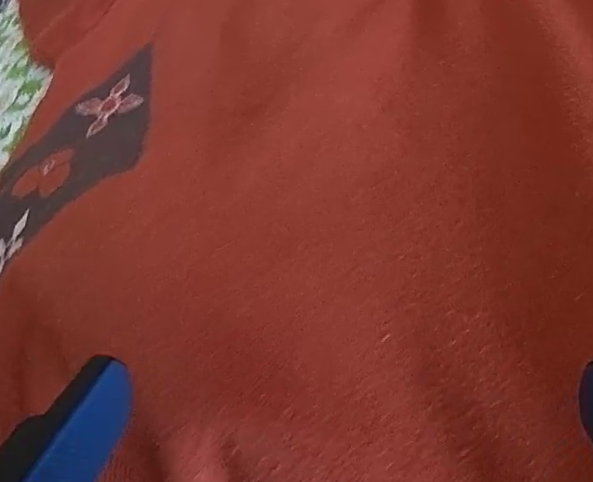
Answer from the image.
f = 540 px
Looking at pixel x=581, y=10 and pixel x=193, y=458, the camera sits closer to pixel x=193, y=458.
Straight-line distance, pixel x=581, y=10 to pixel x=450, y=367: 7 inches.
The depth at pixel x=372, y=405 is 7 inches.
In camera coordinates, pixel x=450, y=367 has a depth of 7 inches.
